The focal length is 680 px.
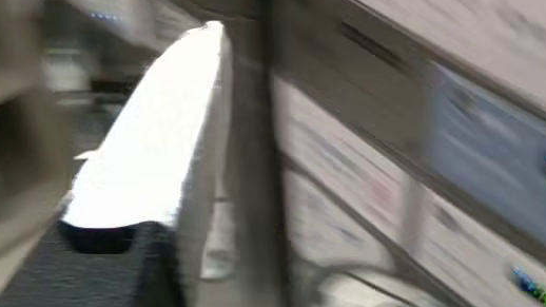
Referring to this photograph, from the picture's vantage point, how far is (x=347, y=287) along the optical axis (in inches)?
32.35

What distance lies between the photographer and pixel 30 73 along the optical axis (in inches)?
59.83

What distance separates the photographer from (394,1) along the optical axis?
473mm

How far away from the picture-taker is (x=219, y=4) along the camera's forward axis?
72.4 centimetres

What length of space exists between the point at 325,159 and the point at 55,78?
0.769 metres

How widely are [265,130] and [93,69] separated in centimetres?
42.1

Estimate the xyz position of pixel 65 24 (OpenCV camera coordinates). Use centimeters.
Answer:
(-30.8, -19.5, 106.5)

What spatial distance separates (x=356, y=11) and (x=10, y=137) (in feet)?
4.525

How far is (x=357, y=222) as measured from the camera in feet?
2.310

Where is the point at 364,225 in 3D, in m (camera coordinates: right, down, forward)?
(0.093, 0.070, 0.701)

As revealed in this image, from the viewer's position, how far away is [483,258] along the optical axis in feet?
1.862

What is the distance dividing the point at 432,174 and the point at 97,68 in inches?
28.12

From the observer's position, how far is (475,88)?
1.497 feet

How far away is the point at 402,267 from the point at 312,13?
0.279 metres

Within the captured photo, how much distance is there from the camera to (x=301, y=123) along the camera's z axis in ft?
2.254

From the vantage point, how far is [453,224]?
0.572m

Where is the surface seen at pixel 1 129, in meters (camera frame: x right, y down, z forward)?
(-0.622, -0.061, 1.682)

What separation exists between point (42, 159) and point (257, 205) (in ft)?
3.380
